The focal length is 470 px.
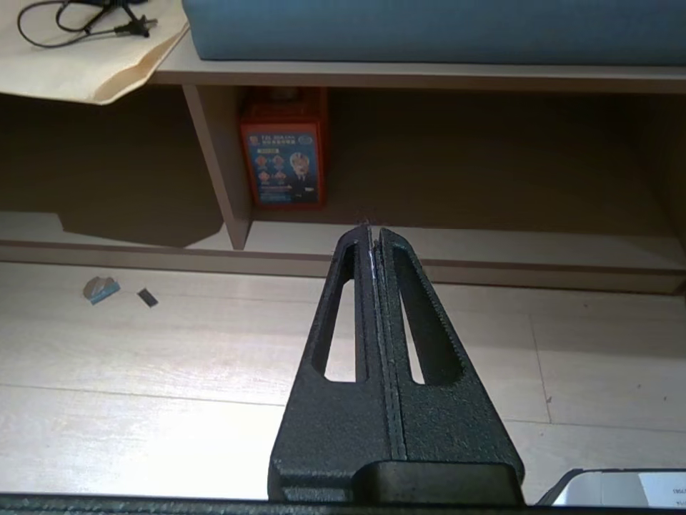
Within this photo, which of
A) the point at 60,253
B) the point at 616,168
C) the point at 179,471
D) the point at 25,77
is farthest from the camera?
the point at 616,168

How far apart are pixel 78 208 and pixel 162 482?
0.553 meters

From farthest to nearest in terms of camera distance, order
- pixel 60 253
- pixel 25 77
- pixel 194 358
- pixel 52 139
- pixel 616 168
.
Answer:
pixel 52 139 > pixel 616 168 > pixel 60 253 > pixel 194 358 > pixel 25 77

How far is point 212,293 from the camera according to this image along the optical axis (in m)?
0.874

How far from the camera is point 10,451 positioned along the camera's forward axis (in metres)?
0.705

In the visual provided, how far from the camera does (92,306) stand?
86.0 centimetres

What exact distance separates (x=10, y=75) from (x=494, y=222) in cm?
77.4

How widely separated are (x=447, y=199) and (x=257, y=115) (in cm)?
39.1

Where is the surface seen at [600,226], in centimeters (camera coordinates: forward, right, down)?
(86.3, 47.4, -5.8)

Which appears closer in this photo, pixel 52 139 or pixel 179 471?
pixel 179 471

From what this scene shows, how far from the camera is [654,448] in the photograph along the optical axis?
70.2 cm

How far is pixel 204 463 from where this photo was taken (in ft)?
2.273

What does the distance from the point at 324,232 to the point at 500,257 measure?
318 millimetres

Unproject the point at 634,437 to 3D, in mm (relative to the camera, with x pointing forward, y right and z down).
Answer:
(712, 445, 275)

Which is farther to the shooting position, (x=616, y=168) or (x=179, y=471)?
(x=616, y=168)

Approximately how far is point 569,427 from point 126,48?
831 millimetres

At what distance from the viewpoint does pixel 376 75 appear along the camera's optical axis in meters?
0.560

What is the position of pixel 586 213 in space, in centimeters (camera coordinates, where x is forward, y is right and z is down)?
(88.2, 45.7, -8.3)

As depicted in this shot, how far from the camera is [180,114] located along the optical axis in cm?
106.7

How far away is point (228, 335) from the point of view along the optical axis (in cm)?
82.2

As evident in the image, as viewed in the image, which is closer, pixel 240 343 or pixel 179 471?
pixel 179 471

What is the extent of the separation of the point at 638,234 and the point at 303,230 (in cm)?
61.0

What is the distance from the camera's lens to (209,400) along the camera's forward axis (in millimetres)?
751
